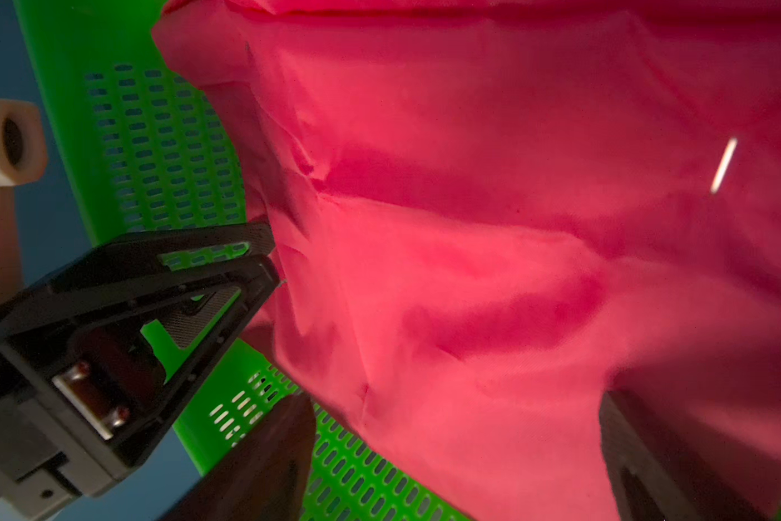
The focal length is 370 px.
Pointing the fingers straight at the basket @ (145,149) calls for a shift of 16.4 cm left and 2.7 cm up.
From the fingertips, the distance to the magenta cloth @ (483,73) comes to 8.1 cm.
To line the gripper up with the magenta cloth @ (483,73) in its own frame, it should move 0.7 cm right and 7.7 cm up.
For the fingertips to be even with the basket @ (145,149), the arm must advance 13.1 cm.
